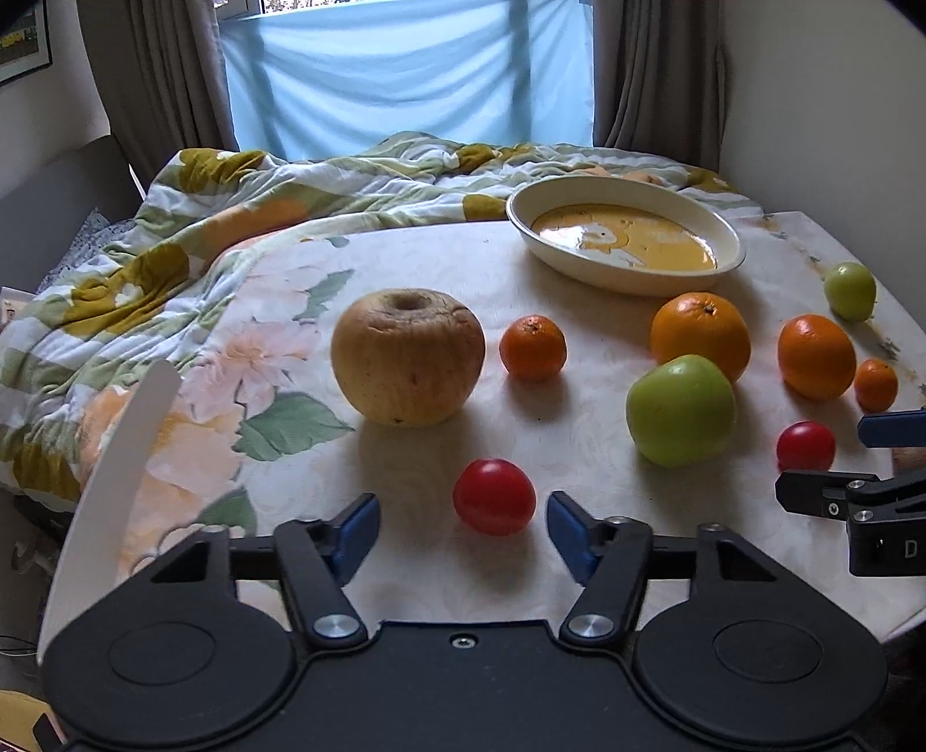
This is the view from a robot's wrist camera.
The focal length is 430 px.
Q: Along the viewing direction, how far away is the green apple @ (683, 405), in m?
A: Roughly 0.163 m
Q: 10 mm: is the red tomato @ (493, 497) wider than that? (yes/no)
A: Yes
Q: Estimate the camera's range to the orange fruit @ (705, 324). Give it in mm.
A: Roughly 191 mm
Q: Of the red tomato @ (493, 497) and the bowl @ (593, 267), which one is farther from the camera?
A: The bowl
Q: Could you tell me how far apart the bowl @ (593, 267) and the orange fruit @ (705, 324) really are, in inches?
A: Roughly 3.5 in
